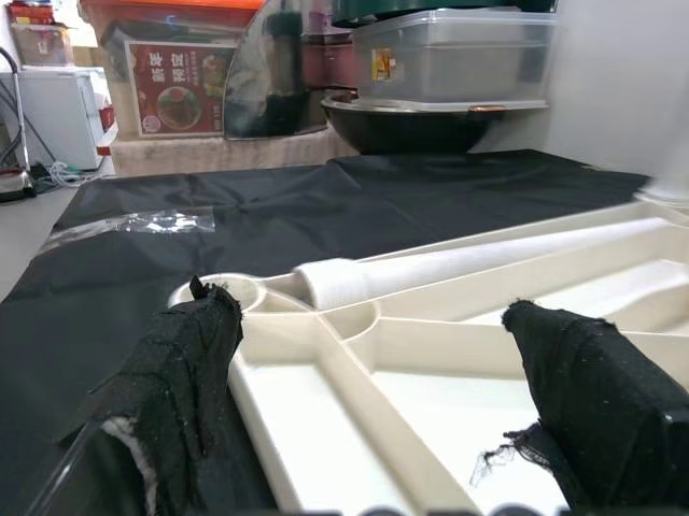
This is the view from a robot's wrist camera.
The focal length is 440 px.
Prompt: The surface at (349, 169) and the surface at (36, 332): which of them is farther from the lens?
Response: The surface at (349, 169)

Prompt: Find the distance between the surface at (430, 52) and the camera. In inches, please.
Response: 25.2 in

Prompt: Is the surface at (56, 302) out past 26 in from the camera?
Response: Nope

